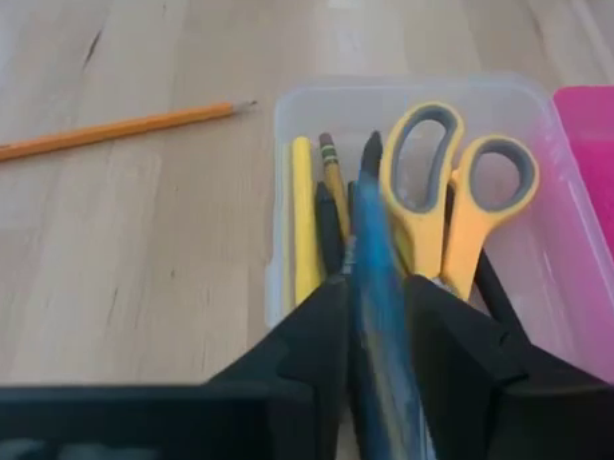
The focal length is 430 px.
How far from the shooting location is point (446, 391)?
0.078m

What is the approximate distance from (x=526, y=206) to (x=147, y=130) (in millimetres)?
199

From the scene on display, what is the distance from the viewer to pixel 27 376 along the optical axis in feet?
0.595

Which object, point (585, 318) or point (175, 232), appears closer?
point (585, 318)

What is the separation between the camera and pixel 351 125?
0.745 ft

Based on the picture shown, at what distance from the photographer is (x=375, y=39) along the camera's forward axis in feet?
0.910

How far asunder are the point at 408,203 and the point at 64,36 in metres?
0.235

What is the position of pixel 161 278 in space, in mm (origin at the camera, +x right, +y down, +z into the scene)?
(-65, 22, 201)

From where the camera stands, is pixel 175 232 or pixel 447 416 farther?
pixel 175 232

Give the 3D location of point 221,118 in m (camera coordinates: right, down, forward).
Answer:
(-0.047, -0.062, 0.245)

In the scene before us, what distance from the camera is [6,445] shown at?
3.6 cm

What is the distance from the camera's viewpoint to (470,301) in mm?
191

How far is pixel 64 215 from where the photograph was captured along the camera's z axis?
0.709 ft

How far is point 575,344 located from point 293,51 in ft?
0.735

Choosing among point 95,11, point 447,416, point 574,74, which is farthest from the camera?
point 95,11

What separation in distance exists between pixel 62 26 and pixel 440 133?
0.242 meters

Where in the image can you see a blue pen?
(372, 242)

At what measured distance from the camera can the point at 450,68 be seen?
0.870ft
